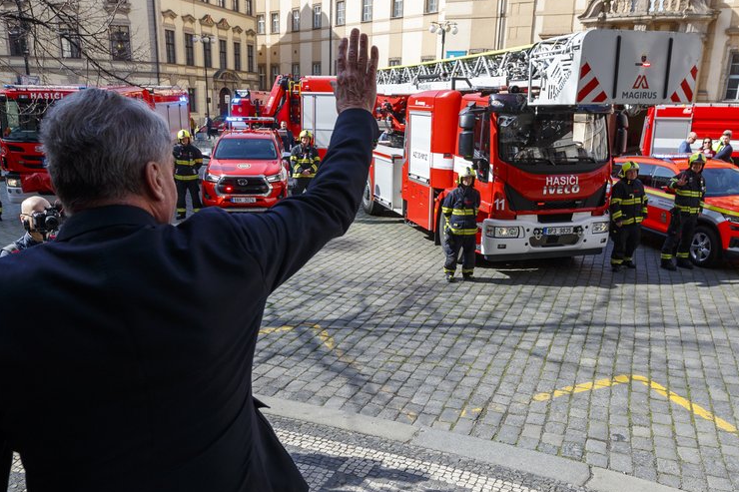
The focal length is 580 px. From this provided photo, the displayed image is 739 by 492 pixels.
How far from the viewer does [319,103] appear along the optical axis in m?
19.4

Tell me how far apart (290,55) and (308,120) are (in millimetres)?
36445

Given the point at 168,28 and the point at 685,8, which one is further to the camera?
the point at 168,28

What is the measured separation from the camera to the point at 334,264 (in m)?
9.71

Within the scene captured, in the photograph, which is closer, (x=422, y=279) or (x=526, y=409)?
(x=526, y=409)

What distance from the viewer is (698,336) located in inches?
259

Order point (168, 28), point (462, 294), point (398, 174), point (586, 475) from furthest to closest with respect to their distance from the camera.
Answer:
1. point (168, 28)
2. point (398, 174)
3. point (462, 294)
4. point (586, 475)

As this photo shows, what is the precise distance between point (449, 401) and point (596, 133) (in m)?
5.82

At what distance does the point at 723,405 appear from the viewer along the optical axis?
494cm

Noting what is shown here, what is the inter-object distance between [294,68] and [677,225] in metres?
48.0

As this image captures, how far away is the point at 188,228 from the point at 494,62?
10070mm

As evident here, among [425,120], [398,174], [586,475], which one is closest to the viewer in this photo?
[586,475]

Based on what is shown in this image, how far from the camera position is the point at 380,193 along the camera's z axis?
43.9 feet

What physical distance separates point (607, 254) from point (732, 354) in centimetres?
493

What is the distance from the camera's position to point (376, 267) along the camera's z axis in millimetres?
9549

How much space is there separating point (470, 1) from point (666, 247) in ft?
85.3

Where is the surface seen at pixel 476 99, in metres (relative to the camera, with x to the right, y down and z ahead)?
(1.75, -2.37, 9.46)

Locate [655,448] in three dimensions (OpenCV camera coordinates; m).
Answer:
(2.19, 1.55, 4.27)

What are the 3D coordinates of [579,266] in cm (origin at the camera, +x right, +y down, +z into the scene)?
(364, 36, 990)

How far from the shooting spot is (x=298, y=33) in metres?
52.1

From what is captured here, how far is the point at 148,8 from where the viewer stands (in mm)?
45695

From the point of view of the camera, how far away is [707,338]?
6.51 metres

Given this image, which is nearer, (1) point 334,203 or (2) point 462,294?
(1) point 334,203
